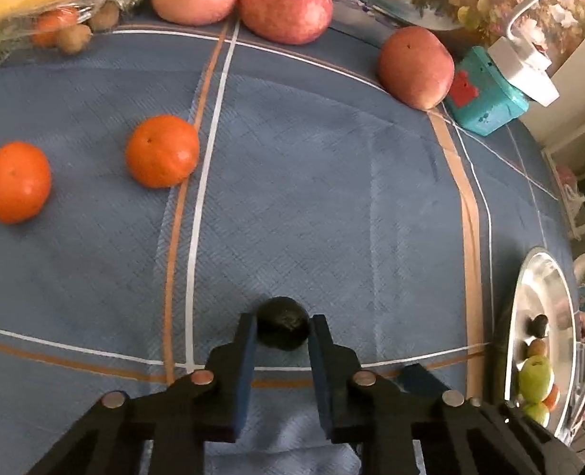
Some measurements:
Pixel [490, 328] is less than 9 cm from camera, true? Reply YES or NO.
NO.

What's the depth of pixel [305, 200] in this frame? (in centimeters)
About 16.2 cm from the camera.

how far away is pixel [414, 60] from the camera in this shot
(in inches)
Pixel [414, 60] sits about 7.7 in away.

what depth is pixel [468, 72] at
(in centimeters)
The depth is 24.4 cm.

